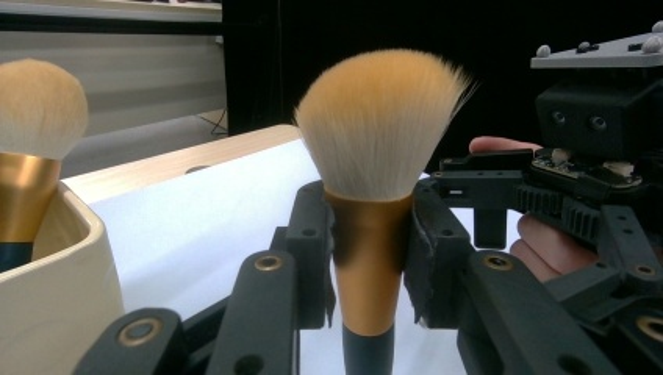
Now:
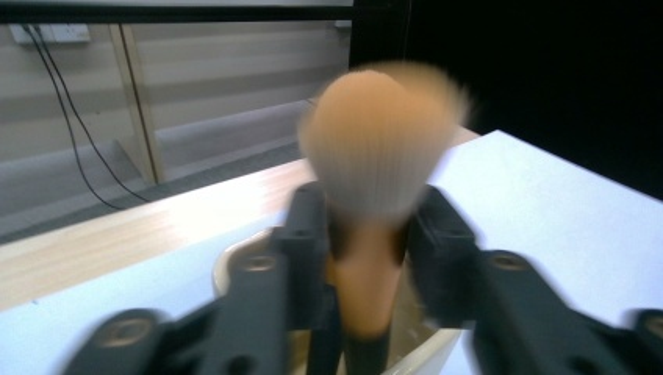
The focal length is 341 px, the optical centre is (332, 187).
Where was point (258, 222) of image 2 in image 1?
hidden
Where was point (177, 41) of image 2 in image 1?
[23, 52]
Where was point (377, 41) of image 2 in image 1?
[252, 56]
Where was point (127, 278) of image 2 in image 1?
out of view
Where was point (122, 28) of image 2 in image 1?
out of view
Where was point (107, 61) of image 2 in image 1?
out of view
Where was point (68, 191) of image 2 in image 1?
out of view
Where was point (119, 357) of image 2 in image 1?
on the gripper
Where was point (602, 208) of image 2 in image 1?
hidden
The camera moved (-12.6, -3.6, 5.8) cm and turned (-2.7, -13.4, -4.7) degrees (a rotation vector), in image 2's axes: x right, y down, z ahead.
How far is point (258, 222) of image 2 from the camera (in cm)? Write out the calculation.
Match in image 1: hidden, so can't triangulate
Depth ≈ 31.5 cm
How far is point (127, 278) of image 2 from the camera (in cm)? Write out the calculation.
Match in image 1: out of view, so can't triangulate
Depth ≈ 24.8 cm
